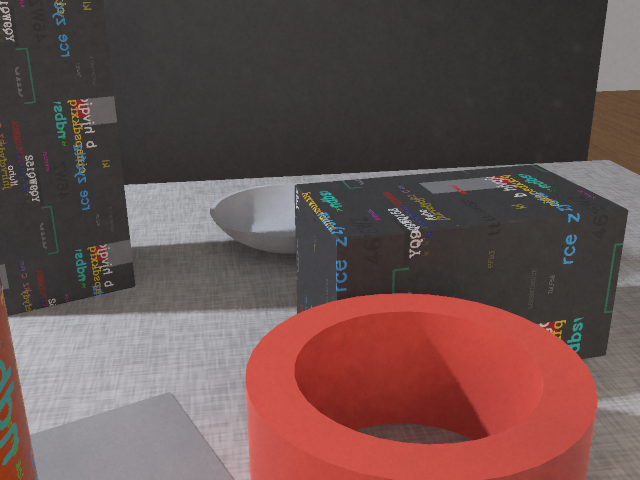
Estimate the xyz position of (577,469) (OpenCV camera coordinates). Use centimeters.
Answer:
(7.0, 6.2, 19.5)

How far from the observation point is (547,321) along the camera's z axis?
307 millimetres

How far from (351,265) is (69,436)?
124 millimetres

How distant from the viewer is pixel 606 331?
31.8 centimetres

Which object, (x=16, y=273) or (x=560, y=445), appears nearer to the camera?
(x=560, y=445)

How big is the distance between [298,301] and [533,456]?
0.599ft

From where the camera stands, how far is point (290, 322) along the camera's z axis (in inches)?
9.92

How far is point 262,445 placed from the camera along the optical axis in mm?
203

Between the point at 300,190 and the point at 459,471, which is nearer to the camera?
the point at 459,471

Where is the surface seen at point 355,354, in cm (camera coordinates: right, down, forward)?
(1.3, 4.1, 26.1)

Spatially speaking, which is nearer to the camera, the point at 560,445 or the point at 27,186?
the point at 560,445

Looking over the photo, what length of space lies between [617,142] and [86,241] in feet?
11.878

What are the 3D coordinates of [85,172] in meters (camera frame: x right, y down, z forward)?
(-0.118, -0.034, 0.361)

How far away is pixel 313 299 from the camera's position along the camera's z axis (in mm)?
319

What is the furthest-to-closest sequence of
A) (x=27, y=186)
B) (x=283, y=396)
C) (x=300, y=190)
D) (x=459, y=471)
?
(x=27, y=186), (x=300, y=190), (x=283, y=396), (x=459, y=471)

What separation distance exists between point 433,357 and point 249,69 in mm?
410

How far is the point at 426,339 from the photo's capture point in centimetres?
26.2

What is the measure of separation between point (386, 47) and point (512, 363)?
1.431 feet

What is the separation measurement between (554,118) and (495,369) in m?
0.478

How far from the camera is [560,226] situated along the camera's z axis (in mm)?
292

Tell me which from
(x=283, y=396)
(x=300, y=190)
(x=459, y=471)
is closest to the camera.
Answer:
(x=459, y=471)

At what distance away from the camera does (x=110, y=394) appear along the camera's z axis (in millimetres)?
298

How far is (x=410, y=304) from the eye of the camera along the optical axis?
0.867ft
